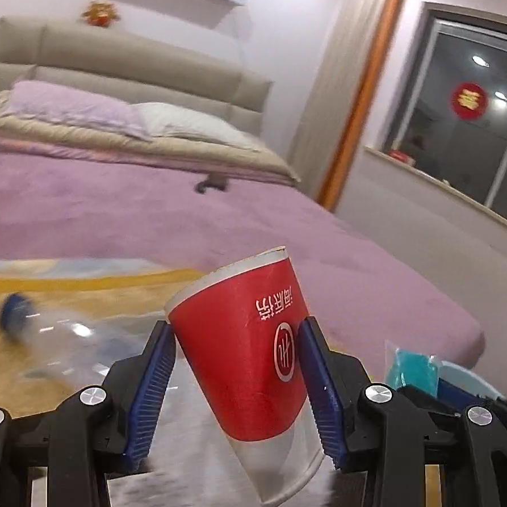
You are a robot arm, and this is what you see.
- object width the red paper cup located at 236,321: 3.7 centimetres
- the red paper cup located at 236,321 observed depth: 10.7 centimetres
